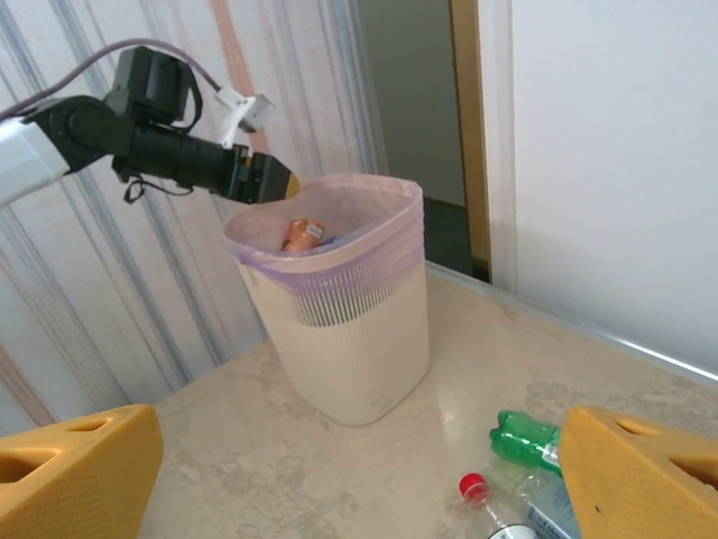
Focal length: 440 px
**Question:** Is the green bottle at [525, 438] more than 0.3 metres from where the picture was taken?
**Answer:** yes

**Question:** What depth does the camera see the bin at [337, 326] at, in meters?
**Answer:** 0.560 metres

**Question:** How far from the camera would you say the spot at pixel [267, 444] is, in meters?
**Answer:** 0.657 metres

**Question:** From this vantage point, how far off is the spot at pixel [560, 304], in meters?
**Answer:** 0.866 metres

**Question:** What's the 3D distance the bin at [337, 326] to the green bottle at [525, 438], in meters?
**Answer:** 0.262 metres

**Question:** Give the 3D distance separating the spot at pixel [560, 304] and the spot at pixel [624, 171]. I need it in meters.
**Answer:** 0.303 metres

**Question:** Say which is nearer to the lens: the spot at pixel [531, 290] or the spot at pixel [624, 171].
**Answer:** the spot at pixel [624, 171]

